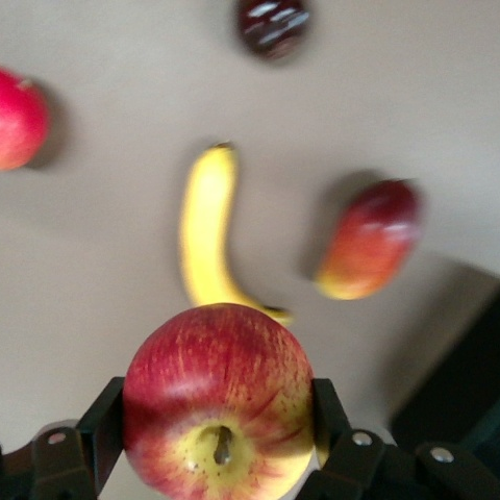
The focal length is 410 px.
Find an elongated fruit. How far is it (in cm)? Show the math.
Pixel: (378, 231)
Edge pixels: (334, 298), (408, 183)
Apparent size = sqrt((408 - 334)^2 + (298 - 183)^2) = 137 px
True size: about 12.0 cm
Depth = focal length * true size / apparent size = 410 * 12.0 / 137 = 35.9 cm
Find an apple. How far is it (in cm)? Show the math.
Pixel: (218, 390)
Edge pixels: (123, 402), (310, 402)
Apparent size = 310 - 123 = 187 px
True size: about 6.4 cm
Depth = focal length * true size / apparent size = 410 * 6.4 / 187 = 14.0 cm
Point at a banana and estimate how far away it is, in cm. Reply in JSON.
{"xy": [208, 281], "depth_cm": 36.9}
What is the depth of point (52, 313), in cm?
41.9
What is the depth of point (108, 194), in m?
0.378
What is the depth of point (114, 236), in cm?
39.2
